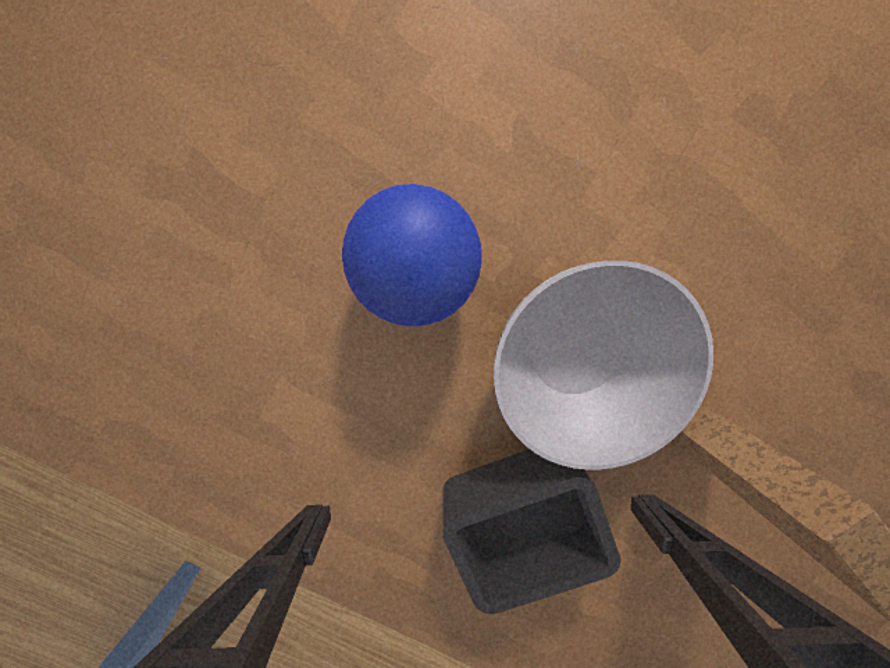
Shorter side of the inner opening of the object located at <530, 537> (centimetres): 4.8
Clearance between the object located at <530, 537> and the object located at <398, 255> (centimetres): 9.1
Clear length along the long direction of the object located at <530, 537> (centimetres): 6.5
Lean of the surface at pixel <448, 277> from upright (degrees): 56
